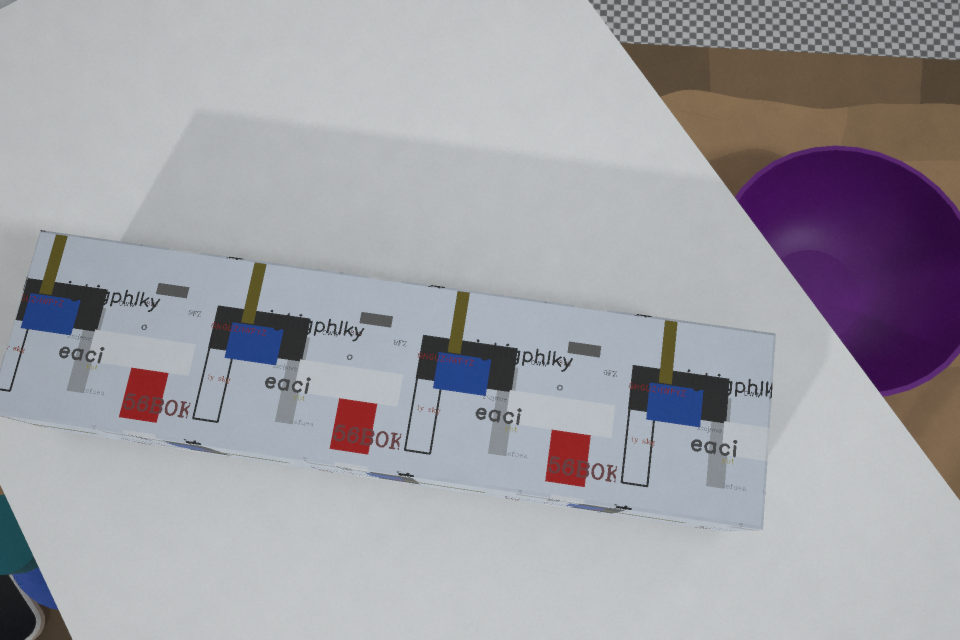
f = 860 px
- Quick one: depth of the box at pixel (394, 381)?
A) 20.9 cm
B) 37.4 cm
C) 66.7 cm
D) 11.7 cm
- A)
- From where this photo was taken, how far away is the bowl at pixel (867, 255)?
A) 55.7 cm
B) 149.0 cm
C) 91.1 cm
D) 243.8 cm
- A)
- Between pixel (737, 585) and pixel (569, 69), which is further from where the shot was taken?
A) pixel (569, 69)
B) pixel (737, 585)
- A)
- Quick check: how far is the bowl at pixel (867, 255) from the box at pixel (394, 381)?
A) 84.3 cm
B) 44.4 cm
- B)
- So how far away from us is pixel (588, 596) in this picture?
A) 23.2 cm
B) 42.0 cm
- A)
